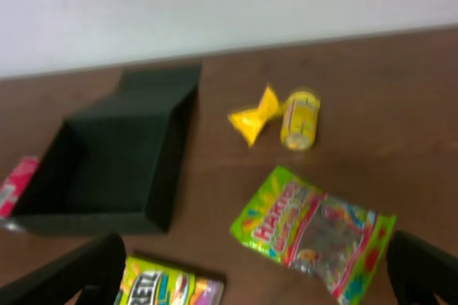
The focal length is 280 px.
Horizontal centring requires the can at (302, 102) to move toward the left.
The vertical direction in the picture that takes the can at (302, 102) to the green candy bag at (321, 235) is down.
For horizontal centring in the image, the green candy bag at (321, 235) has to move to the left.
